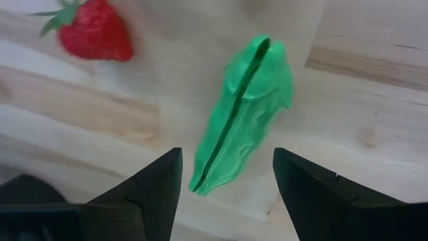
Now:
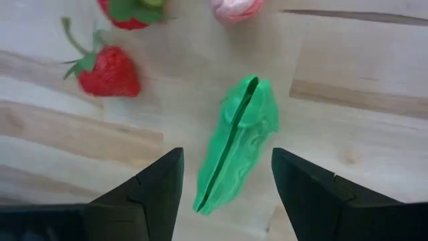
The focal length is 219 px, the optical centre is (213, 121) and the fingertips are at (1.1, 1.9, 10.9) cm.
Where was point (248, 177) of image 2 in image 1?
[251, 157]
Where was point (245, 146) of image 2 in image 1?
[249, 122]
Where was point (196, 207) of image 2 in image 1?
[193, 187]
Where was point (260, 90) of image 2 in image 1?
[272, 55]
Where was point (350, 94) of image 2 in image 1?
[382, 66]
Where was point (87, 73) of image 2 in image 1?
[68, 29]
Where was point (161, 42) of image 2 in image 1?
out of view
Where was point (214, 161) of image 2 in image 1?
[214, 137]
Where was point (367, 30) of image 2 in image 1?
out of view
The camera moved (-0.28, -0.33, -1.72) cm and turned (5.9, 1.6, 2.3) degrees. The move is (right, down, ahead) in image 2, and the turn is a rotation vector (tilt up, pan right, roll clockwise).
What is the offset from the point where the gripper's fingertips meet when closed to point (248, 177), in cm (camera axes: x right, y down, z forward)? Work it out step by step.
In image 1: (251, 157)
Lens distortion: small
With the camera's turn undone = (251, 157) rotated by (-5.9, -1.6, -2.3) degrees = (247, 179)
Shift in y = 179 − 177 = 2 px, too small to triangulate
Depth ≈ 16.3 cm
Right of the camera = (x − centre x) × depth ÷ focal length = (248 − 213) × 16.3 ÷ 219 = 2.6 cm
Down from the camera = (y − centre y) × depth ÷ focal length = (177 − 121) × 16.3 ÷ 219 = 4.2 cm
From the fingertips = (right, down, depth) − fingertips = (2.6, 4.2, 16.3) − (1.1, 1.9, 10.9) = (1.5, 2.3, 5.4) cm
If I closed now, would that point be between the fingertips? no
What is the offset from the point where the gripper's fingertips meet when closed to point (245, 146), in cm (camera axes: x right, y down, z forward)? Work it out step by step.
In image 1: (249, 122)
Lens distortion: small
With the camera's turn undone = (249, 122) rotated by (-5.9, -1.6, -2.3) degrees = (243, 143)
Shift in y = 143 − 146 = -3 px, too small to triangulate
Depth ≈ 11.5 cm
Right of the camera = (x − centre x) × depth ÷ focal length = (245 − 213) × 11.5 ÷ 219 = 1.7 cm
Down from the camera = (y − centre y) × depth ÷ focal length = (146 − 121) × 11.5 ÷ 219 = 1.3 cm
From the fingertips = (right, down, depth) − fingertips = (1.7, 1.3, 11.5) − (1.1, 1.9, 10.9) = (0.6, -0.6, 0.6) cm
If I closed now, would that point be between the fingertips? maybe
